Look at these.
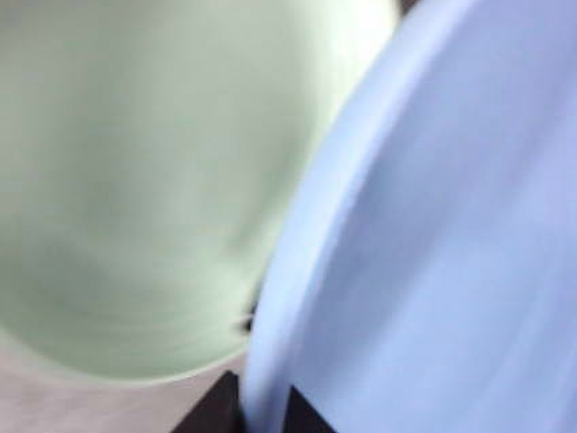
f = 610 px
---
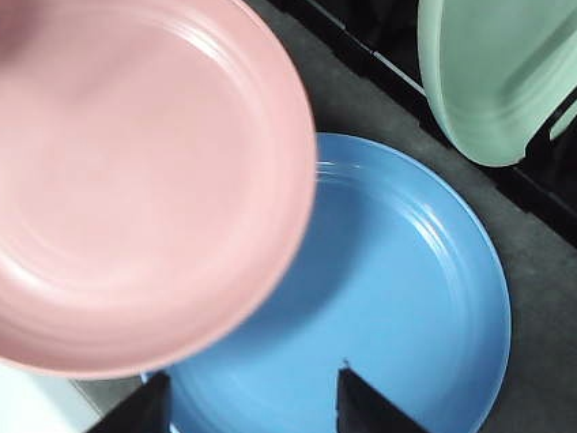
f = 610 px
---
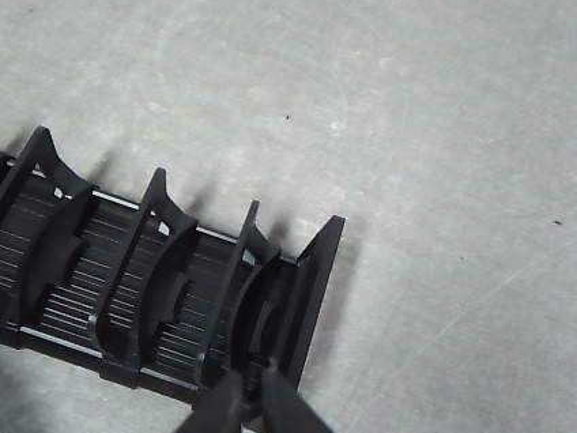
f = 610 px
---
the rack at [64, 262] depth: 369 mm
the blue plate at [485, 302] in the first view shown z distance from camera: 173 mm
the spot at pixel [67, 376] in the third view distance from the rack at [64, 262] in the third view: 69 mm
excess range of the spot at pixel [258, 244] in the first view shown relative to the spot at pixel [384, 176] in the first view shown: 138 mm
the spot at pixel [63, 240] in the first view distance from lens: 211 mm
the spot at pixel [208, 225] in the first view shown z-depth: 259 mm
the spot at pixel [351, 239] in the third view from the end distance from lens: 137 mm
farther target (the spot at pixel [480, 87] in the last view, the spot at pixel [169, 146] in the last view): the spot at pixel [480, 87] in the last view
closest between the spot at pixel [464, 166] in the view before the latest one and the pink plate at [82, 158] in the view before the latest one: the pink plate at [82, 158] in the view before the latest one
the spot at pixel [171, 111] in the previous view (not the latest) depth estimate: 281 mm
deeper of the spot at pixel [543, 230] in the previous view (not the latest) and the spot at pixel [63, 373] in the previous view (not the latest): the spot at pixel [543, 230] in the previous view (not the latest)
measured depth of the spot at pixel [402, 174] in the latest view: 482 mm
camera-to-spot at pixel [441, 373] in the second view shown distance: 330 mm
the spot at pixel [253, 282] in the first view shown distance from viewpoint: 276 mm
